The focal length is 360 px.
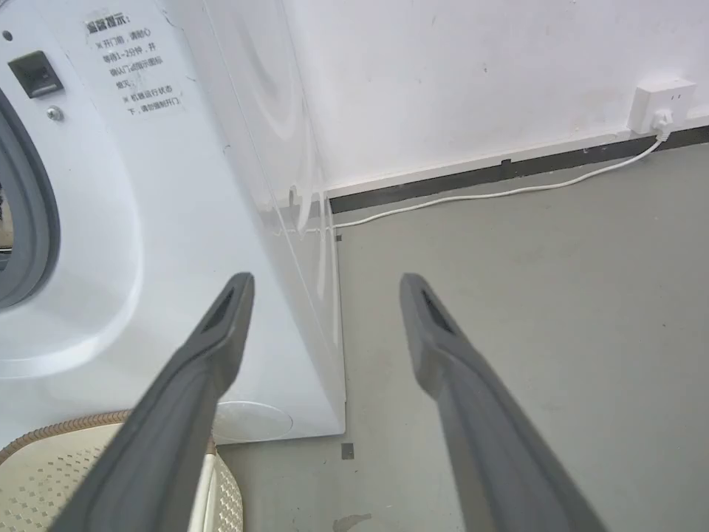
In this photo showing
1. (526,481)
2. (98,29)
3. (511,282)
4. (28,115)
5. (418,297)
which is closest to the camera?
(526,481)

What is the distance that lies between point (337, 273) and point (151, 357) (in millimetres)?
403

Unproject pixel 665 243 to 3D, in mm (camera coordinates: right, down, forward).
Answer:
(521, -38, 648)

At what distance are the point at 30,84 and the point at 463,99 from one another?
69.9cm

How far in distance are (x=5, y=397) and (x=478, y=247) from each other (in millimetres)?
746

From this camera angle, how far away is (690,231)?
25.86 inches

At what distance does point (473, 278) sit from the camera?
66.1 centimetres

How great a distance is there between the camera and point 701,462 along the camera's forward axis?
41.7 cm

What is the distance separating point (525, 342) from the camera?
0.558m

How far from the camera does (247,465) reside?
18.73 inches

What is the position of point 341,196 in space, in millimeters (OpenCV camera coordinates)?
(-33, -161, 838)

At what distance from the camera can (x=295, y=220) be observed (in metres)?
0.363

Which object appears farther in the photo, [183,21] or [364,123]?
[364,123]

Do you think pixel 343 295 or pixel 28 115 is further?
pixel 343 295

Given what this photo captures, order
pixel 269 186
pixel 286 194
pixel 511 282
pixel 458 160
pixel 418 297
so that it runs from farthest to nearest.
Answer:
pixel 458 160
pixel 511 282
pixel 286 194
pixel 269 186
pixel 418 297

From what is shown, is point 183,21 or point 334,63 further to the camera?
point 334,63

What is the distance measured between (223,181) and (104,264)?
0.147 metres

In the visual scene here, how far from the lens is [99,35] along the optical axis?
0.159 meters

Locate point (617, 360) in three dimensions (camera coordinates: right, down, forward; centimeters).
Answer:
(35.3, 12.8, 51.8)

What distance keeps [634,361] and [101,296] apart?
642mm

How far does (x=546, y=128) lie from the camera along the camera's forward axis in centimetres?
77.1

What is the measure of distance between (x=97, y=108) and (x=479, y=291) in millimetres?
592

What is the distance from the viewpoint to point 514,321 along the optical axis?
587mm
